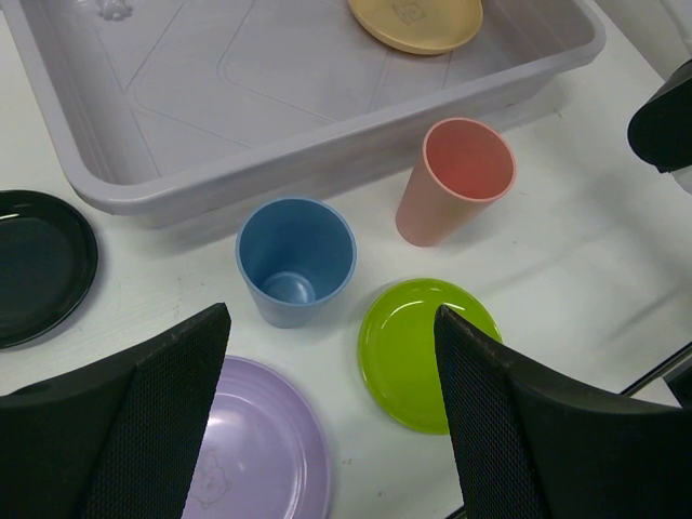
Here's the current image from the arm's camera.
What's the depth of the black plate at 38,265 in this frame? 0.383 metres
the depth at the spot at pixel 344,466? 0.377 metres
am i right that the spot at pixel 170,496 is further from camera than the spot at pixel 572,247 no
I'd like to know the distance between the black plate at 38,265 and the spot at pixel 518,376. 0.435 metres
From the spot at pixel 170,496, how far is the spot at pixel 466,159? 0.390 metres
In this picture, how far from the camera is the spot at pixel 431,280? 0.444 metres
Camera distance of the spot at pixel 66,97? 0.364 metres
